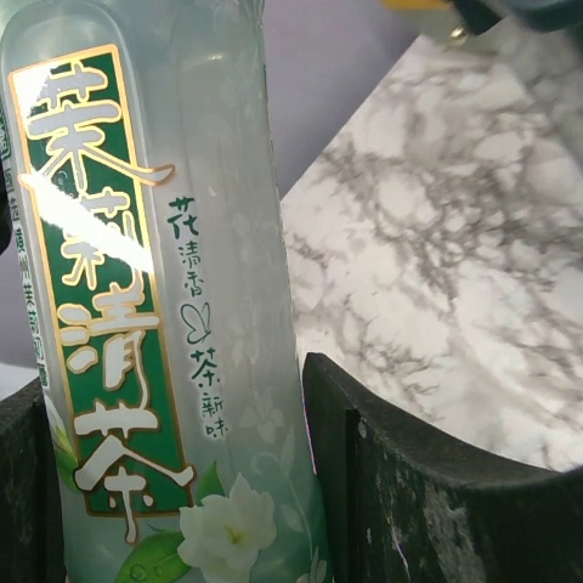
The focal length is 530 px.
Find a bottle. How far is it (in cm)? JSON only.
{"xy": [124, 81], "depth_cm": 8.5}
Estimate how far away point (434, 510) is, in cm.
5.6
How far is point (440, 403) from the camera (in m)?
0.502
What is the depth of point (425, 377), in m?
0.525
